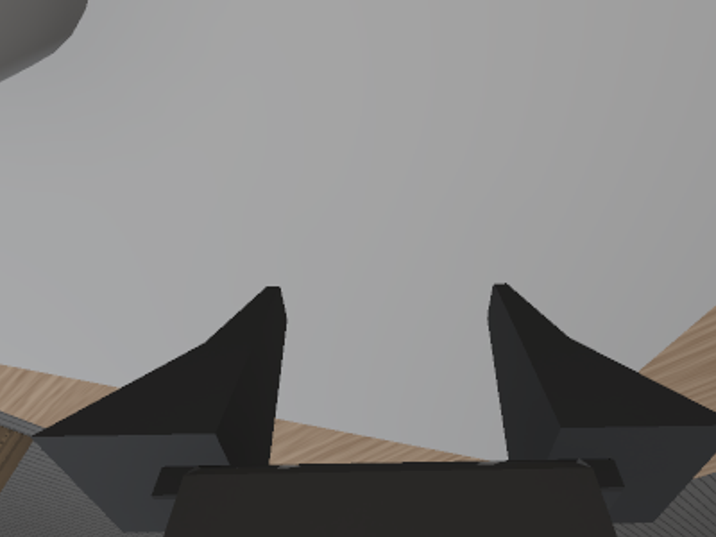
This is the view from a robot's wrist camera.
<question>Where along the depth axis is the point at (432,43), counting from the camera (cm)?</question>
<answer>Close to 12.0 cm.</answer>
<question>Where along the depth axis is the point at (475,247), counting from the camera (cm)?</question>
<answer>Close to 16.3 cm.</answer>
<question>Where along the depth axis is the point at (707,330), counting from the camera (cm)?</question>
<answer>Close to 18.5 cm.</answer>
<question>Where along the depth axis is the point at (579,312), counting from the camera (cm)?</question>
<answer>Close to 18.2 cm.</answer>
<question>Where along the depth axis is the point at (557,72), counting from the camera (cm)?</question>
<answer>Close to 12.2 cm.</answer>
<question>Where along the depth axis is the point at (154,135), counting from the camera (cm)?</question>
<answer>Close to 14.3 cm.</answer>
